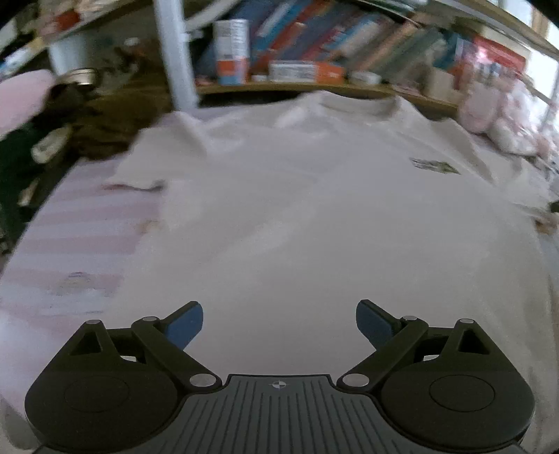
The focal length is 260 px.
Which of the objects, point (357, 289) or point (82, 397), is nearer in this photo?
point (82, 397)

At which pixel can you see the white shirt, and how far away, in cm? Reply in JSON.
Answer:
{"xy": [280, 210], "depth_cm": 25.8}

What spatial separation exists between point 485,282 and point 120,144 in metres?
0.55

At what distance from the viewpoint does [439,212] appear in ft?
0.84

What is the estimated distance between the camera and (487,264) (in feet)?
0.67

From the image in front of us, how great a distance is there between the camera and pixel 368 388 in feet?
0.18

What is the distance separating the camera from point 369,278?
0.664 ft

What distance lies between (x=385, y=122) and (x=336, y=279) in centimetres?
33.7

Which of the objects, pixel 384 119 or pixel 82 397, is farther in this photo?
pixel 384 119

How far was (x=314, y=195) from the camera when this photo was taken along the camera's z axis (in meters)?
0.27

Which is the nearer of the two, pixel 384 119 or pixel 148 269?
pixel 148 269

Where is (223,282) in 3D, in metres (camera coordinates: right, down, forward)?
(-0.045, 0.034, 0.201)

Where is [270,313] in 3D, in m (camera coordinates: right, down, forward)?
(-0.007, 0.054, 0.184)

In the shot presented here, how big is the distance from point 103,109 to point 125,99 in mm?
48

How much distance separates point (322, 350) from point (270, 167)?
223 mm

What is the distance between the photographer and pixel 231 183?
29.1 centimetres

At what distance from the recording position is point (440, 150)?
13.53 inches

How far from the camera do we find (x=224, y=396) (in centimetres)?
5.3
